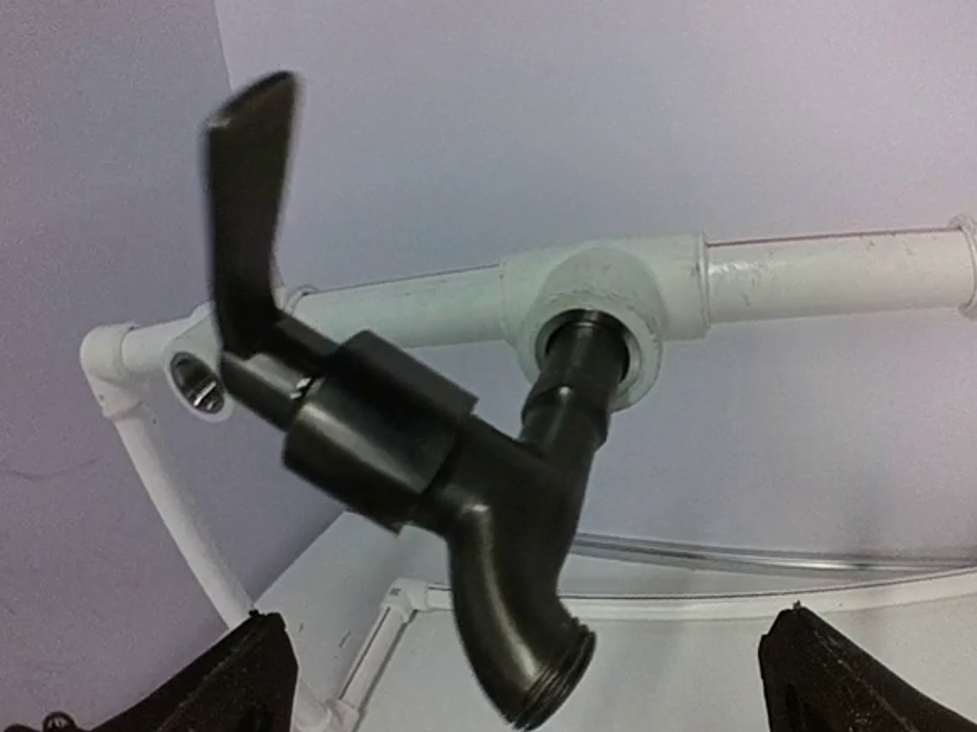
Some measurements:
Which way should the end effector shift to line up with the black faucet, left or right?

Left.

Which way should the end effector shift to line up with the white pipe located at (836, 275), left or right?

Right.

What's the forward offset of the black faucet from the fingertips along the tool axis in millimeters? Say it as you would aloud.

Thirteen millimetres.

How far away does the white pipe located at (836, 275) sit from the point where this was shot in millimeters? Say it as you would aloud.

One hundred forty-six millimetres.

